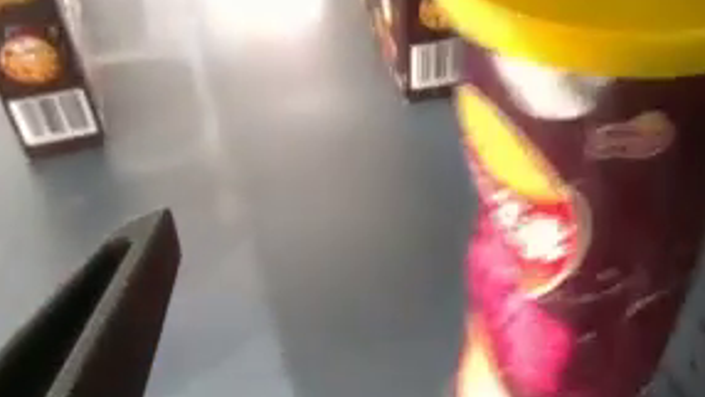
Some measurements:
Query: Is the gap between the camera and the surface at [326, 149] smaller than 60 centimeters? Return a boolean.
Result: true
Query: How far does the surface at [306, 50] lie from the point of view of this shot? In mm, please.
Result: approximately 517 millimeters
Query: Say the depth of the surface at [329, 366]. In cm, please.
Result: approximately 34.4 centimeters
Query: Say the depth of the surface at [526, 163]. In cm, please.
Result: approximately 16.6 centimeters
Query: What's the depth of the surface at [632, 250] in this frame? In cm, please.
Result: approximately 17.0 centimeters
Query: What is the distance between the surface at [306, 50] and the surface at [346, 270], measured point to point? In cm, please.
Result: approximately 18.4 centimeters
